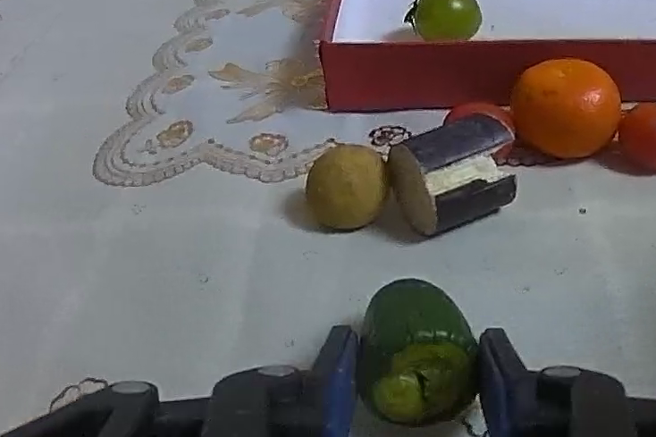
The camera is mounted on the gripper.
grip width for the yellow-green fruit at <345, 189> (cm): 3
